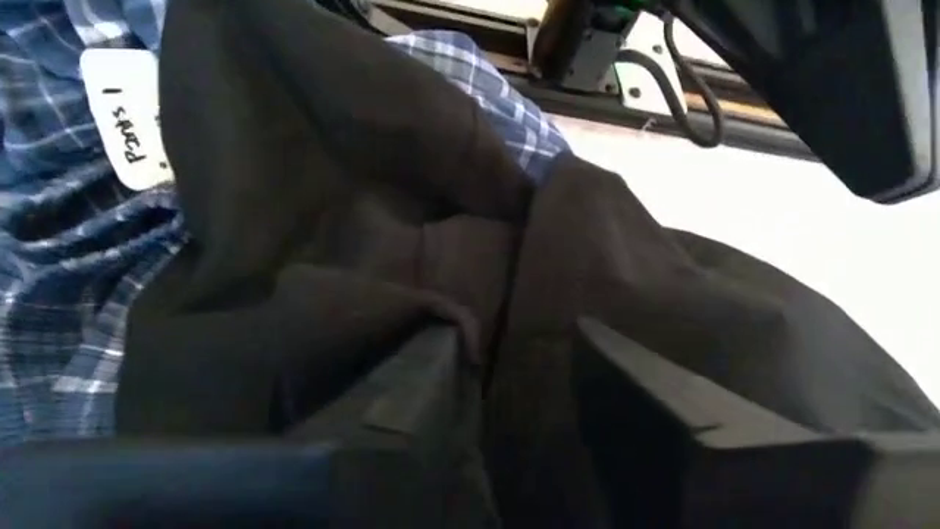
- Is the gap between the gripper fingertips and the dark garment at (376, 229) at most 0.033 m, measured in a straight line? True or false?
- false
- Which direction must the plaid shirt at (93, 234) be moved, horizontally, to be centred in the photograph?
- right
